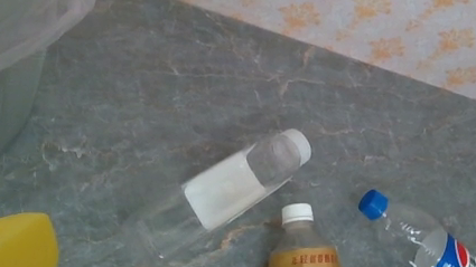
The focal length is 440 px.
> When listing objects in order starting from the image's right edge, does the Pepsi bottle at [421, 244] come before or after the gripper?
before
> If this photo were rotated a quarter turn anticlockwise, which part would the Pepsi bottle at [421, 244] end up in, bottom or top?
top
